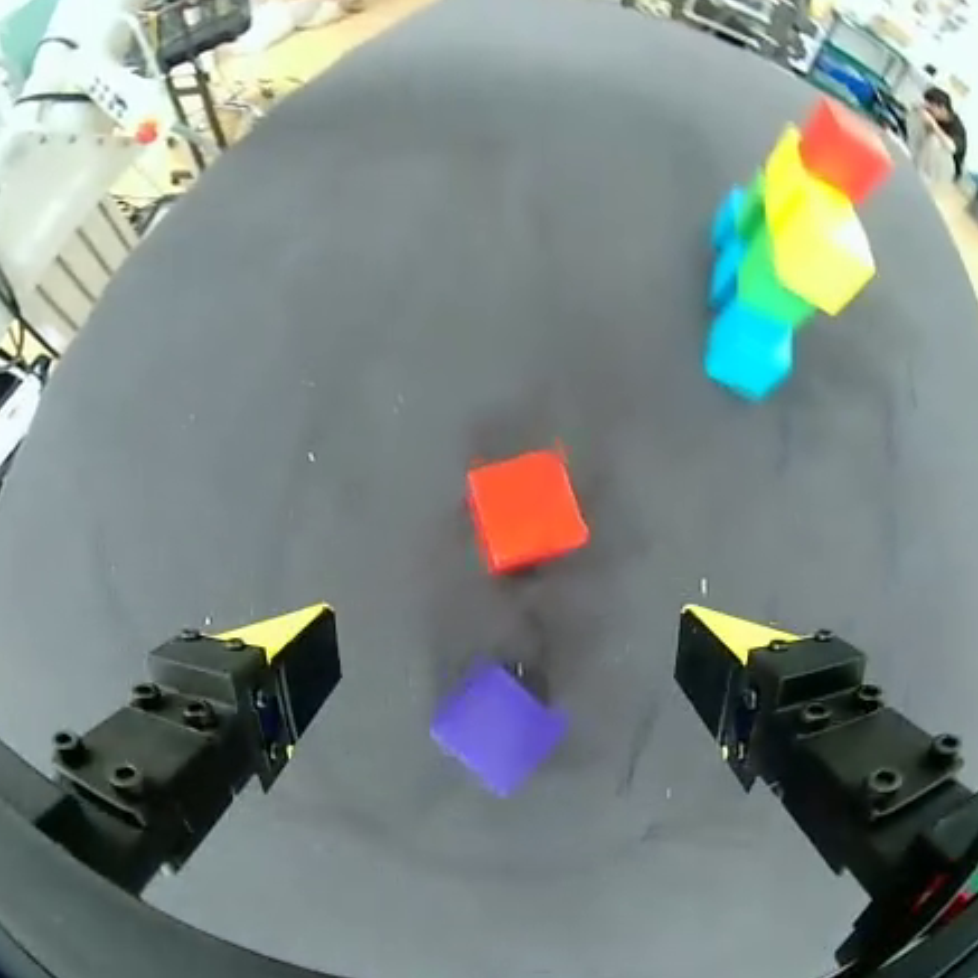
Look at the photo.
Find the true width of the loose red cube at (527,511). roughly 32 mm
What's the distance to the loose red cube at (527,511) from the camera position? roughly 146 mm
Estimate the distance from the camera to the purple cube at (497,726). roughly 120 mm
